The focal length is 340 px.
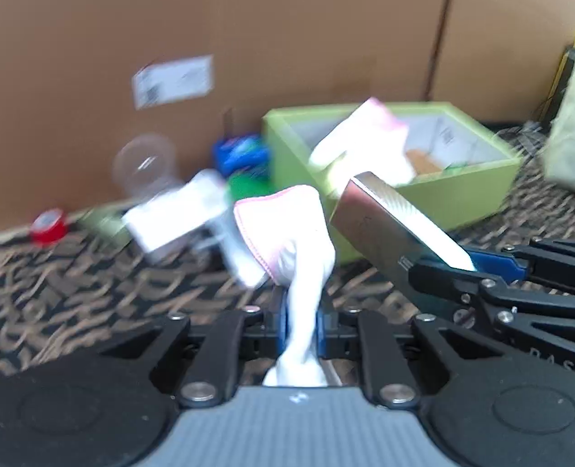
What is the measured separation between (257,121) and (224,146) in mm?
55

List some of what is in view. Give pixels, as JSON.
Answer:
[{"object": "pink-cuffed sock", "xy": [304, 263]}]

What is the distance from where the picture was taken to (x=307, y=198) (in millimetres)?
190

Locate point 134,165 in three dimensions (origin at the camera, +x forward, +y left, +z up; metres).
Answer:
(0.351, 0.174, 0.075)

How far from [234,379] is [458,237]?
1.195ft

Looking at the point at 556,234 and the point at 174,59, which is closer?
the point at 174,59

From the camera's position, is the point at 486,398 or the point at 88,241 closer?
the point at 486,398

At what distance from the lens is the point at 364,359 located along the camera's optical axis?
0.250 feet

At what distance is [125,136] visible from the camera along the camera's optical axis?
12.97 inches

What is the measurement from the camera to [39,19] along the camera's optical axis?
203 mm

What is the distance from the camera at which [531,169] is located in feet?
1.699

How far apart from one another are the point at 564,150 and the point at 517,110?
252 mm

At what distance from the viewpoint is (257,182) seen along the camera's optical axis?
367 mm

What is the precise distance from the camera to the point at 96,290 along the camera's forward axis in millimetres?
274

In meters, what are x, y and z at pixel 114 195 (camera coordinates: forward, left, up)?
(0.367, 0.208, 0.043)

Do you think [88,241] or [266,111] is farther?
[266,111]

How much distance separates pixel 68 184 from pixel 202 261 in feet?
0.623

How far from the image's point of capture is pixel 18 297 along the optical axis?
9.86 inches
